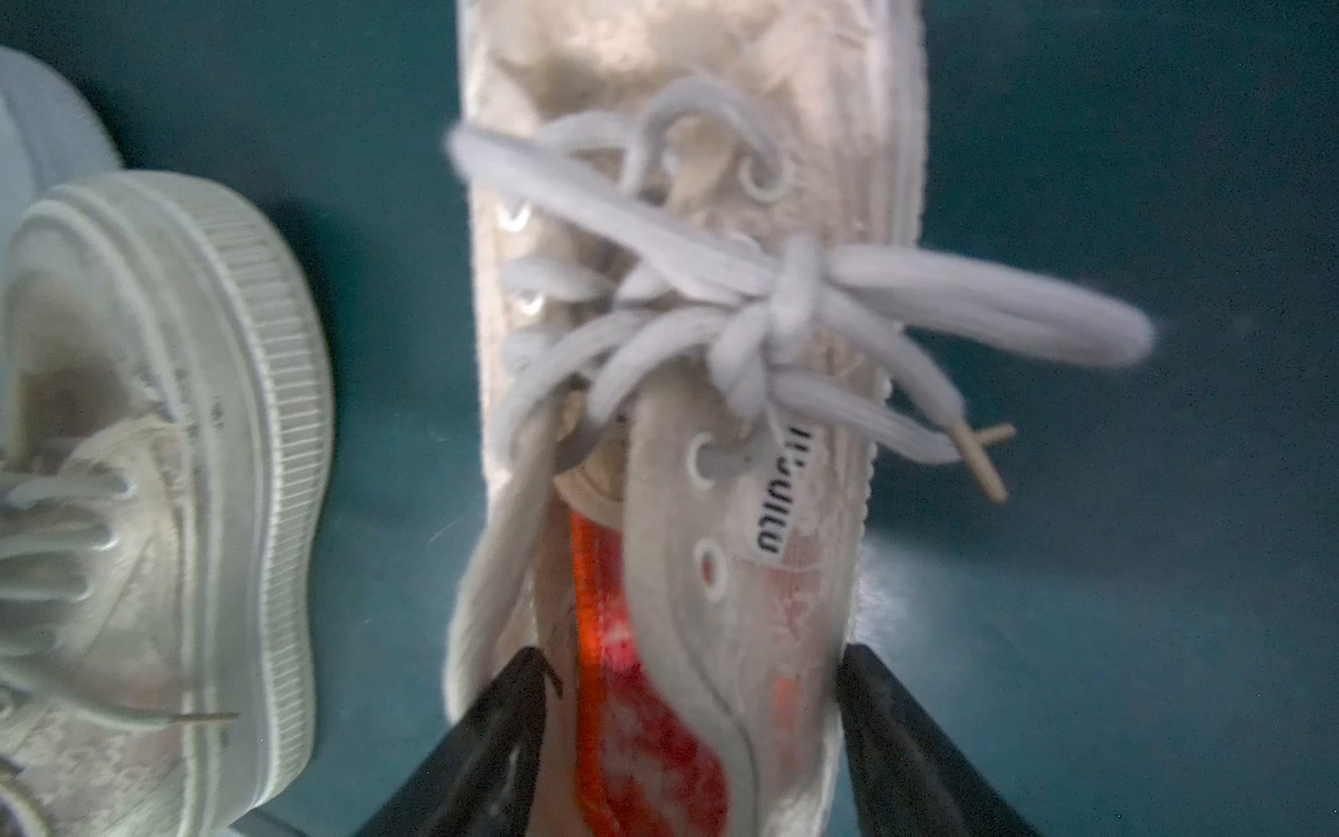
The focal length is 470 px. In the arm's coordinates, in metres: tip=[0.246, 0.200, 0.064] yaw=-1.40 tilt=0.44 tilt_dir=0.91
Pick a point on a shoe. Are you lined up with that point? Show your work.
Shoe: at (164, 347)
Spot straight below the gripper: (673, 682)
Gap right in the image ≈ -0.158 m
Gap up in the image ≈ 0.062 m
Image right, in the arm's axes = (cos(yaw), sin(yaw)) = (cos(-1.40), sin(-1.40)) = (0.170, -0.985)
Image up, in the arm's axes = (-sin(yaw), cos(yaw)) = (0.985, 0.170)
Move = gap right · image right + gap up · image up = -0.158 · (0.170, -0.985) + 0.062 · (0.985, 0.170) = (0.034, 0.166) m
Goal = tip + move = (0.246, 0.200) + (0.034, 0.166) = (0.280, 0.366) m
Distance to move = √(0.034² + 0.166²) = 0.169 m
Lined up (within 0.02 m)? 0.169 ≥ 0.02, so no
